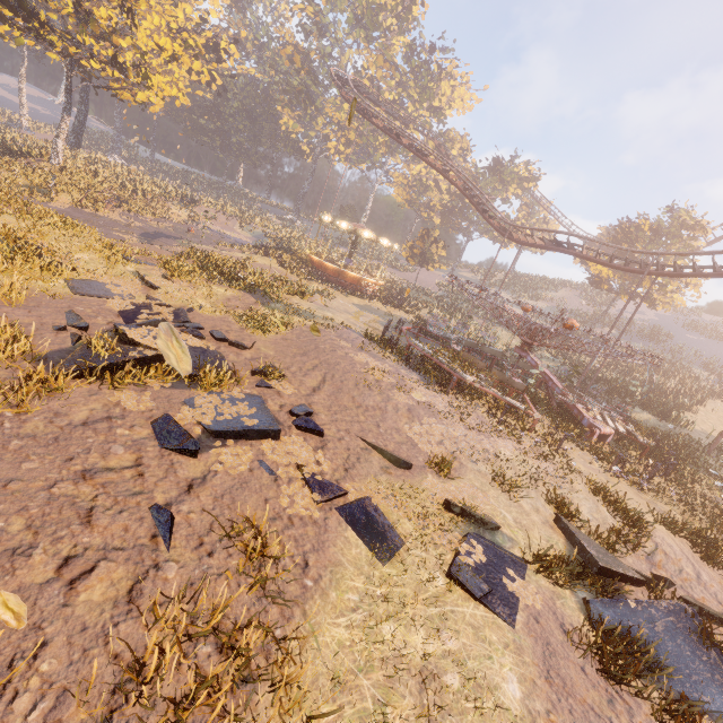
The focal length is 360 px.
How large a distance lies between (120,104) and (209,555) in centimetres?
7783

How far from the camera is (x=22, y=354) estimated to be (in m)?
6.60

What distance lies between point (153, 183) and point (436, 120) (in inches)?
1854

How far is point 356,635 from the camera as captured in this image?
420cm

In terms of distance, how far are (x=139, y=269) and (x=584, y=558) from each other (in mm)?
15724

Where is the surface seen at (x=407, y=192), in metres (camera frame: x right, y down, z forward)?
(8.31, -30.66, 65.62)

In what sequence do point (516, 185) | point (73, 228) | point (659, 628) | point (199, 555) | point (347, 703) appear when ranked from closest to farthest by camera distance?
point (347, 703) → point (199, 555) → point (659, 628) → point (73, 228) → point (516, 185)

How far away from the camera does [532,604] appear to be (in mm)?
5703

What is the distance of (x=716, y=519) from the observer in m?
11.4

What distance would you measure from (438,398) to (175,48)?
30.4 meters

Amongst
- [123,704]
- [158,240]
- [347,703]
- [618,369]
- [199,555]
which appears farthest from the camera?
[618,369]

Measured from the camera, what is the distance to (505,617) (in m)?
5.26

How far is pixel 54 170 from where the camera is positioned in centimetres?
2533

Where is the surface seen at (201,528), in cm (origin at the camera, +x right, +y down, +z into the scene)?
(-211, 220, 477)

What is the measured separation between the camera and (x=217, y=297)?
14.1 m

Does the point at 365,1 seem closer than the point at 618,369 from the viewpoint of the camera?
No

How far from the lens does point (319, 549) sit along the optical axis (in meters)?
5.15

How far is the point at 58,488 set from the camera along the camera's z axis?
4.52 metres

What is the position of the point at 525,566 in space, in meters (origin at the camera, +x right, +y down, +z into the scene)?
(2.95, 3.68, 6.49)

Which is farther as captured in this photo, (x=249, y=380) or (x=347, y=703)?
(x=249, y=380)

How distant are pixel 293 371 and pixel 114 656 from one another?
25.8ft

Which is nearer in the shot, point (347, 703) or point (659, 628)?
point (347, 703)

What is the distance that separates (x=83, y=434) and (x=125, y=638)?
10.7 feet
